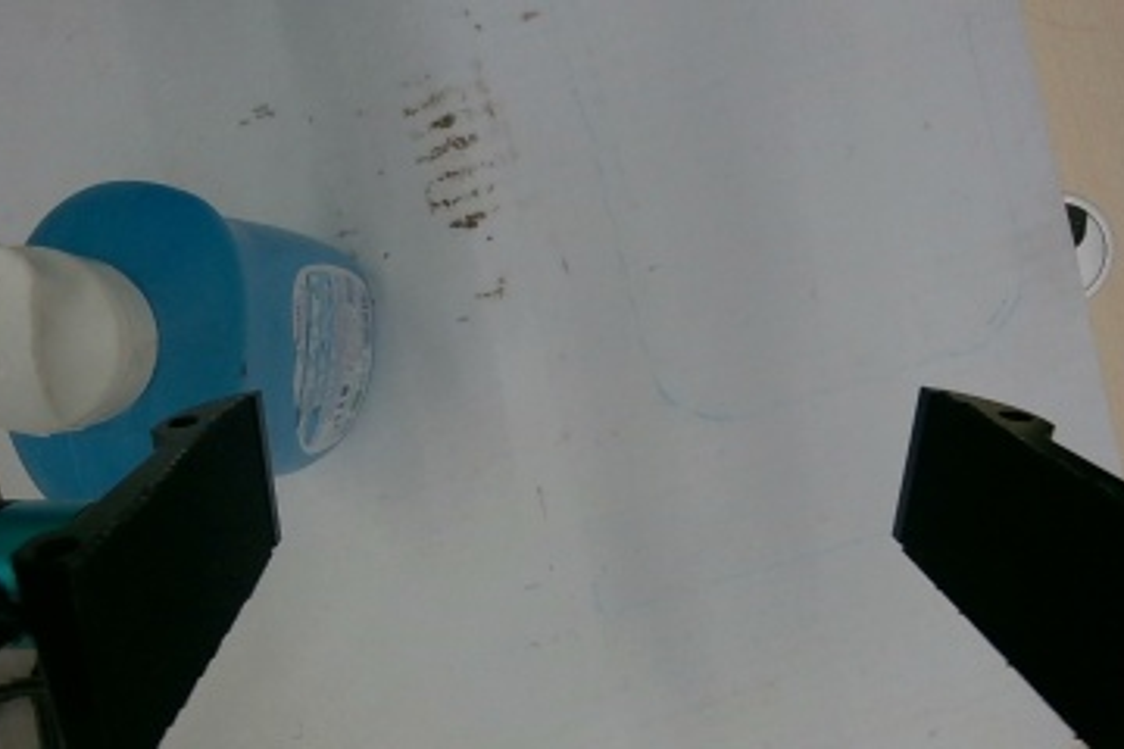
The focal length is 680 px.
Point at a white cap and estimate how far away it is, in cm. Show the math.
Position in the image: (45, 329)
Edges: (37, 433), (49, 252)
Span in pixels = sqrt((49 - 37)**2 + (433 - 252)**2) = 181 px
Real span ~ 3.1 cm
Depth = focal length * real span / span in pixels = 680 * 3.1 / 181 = 11.6 cm
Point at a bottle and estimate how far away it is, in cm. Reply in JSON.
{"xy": [160, 307], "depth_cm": 13.7}
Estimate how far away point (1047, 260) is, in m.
0.31
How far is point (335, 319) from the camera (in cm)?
23.7
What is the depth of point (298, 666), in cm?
31.5
